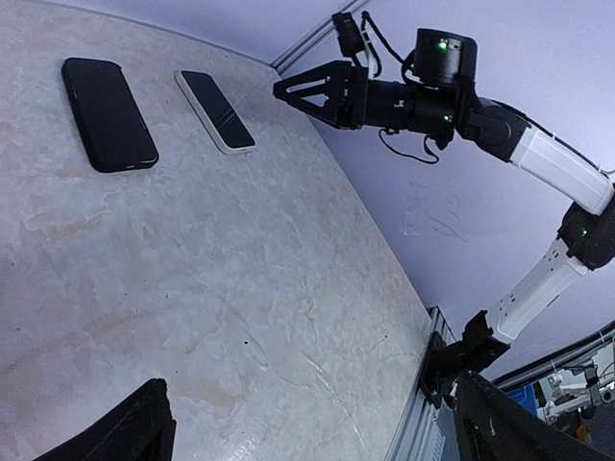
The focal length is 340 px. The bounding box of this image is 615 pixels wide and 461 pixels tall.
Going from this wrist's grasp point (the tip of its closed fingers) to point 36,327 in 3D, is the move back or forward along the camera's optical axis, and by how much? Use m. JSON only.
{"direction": "forward", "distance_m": 0.067}

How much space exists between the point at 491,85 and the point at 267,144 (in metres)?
0.508

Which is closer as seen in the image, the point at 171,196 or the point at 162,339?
the point at 162,339

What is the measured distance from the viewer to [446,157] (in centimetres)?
70.6

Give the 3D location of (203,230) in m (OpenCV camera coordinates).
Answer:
(-0.105, -0.001, 0.328)

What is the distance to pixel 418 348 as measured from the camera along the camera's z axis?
0.585 metres

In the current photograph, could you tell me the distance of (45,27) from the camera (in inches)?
10.18

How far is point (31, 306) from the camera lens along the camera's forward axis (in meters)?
0.164

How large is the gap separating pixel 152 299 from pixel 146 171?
0.132 metres

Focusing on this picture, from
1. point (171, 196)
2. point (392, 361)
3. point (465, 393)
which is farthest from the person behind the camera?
point (392, 361)

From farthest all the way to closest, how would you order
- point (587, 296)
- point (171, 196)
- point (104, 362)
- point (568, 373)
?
1. point (568, 373)
2. point (587, 296)
3. point (171, 196)
4. point (104, 362)

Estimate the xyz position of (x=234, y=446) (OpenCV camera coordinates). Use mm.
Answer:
(-58, 169, 227)

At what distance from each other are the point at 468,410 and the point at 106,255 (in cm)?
25.3

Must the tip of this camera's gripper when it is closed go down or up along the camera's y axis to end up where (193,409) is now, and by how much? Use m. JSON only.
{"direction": "down", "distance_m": 0.083}

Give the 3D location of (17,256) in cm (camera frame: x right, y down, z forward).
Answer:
(-19.6, 1.7, 17.0)

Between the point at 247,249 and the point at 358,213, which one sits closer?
the point at 247,249

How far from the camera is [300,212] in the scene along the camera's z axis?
49.9cm

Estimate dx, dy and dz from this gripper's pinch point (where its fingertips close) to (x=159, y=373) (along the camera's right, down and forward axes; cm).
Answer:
(-11.0, 5.2, 12.2)

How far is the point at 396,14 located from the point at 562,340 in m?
0.892

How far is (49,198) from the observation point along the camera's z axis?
0.207 meters

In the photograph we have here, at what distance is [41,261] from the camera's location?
7.24 inches

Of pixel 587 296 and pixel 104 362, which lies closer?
pixel 104 362

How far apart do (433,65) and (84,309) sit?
39.4 centimetres

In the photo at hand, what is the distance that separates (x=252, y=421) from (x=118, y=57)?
43.4 cm

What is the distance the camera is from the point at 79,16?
0.311 m

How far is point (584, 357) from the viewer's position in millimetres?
608

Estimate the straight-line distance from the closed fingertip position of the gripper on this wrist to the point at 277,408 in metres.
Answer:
0.219
